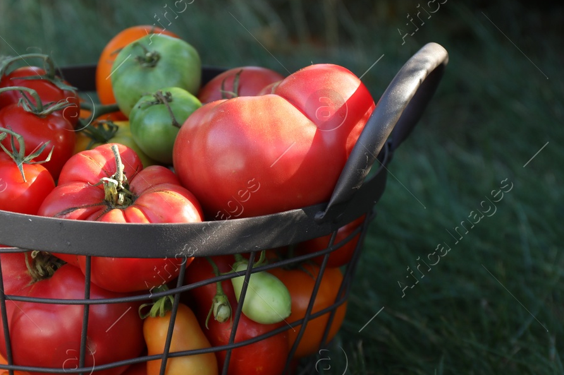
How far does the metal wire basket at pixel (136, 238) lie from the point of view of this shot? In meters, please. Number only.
0.584
